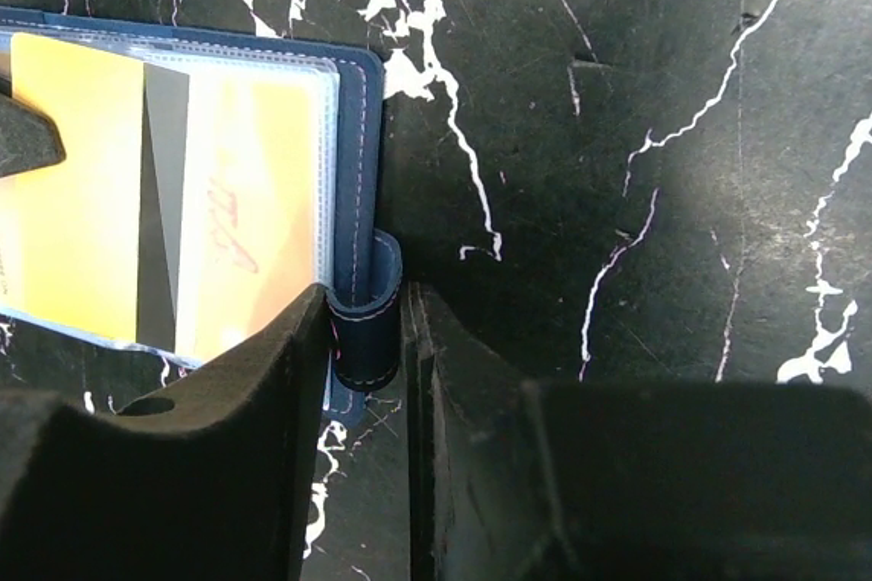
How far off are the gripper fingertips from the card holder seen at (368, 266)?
~0.008 meters

